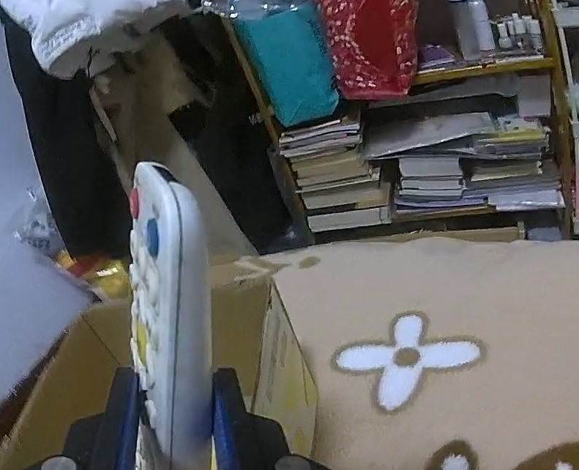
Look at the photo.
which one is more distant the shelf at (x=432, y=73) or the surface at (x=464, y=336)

the shelf at (x=432, y=73)

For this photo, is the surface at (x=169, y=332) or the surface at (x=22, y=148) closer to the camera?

the surface at (x=169, y=332)

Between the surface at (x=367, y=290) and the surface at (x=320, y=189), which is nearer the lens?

the surface at (x=367, y=290)

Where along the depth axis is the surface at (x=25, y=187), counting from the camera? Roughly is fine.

about 104 centimeters

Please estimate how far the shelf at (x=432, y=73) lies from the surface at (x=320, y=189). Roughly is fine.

about 39 centimeters

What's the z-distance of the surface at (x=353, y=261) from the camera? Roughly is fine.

about 45 centimeters

